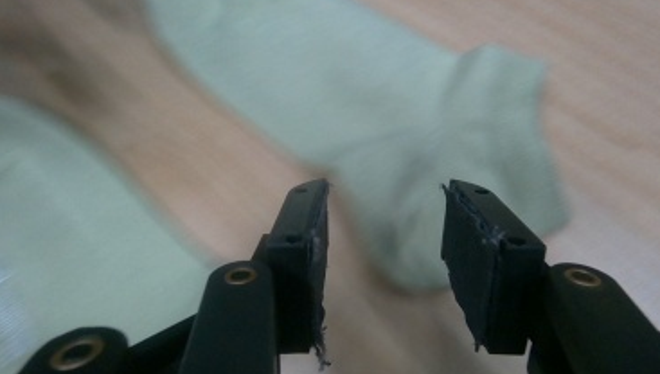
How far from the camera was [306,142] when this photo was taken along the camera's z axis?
0.504 feet

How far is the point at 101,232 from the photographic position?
14.8cm

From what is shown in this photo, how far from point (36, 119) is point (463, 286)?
18.5cm

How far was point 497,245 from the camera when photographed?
0.070 m

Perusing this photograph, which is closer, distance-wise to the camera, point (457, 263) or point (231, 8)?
point (457, 263)

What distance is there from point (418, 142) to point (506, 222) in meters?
0.077

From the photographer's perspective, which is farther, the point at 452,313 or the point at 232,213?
the point at 232,213

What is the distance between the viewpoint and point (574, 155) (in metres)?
0.140

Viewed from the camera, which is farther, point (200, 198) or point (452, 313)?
point (200, 198)

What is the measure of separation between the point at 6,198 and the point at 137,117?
0.188 ft

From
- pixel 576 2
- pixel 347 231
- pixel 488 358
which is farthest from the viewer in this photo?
pixel 576 2

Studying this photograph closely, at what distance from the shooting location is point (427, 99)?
0.155 m

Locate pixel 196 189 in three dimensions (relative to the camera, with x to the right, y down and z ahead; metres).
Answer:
(-0.050, 0.001, 0.151)

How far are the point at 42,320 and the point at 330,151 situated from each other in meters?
0.116

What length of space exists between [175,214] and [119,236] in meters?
0.021

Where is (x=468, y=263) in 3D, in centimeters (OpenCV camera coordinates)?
(2.9, 1.6, 8.1)

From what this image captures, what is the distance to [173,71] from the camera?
0.175m

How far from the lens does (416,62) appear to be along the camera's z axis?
163 millimetres

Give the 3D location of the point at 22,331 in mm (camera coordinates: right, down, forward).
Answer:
(-104, 49, 135)

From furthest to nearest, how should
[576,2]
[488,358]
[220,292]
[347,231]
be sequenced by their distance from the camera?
[576,2]
[347,231]
[488,358]
[220,292]

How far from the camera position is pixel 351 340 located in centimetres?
12.4

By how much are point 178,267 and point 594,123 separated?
0.163 meters

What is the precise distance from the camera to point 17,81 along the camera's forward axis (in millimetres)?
182
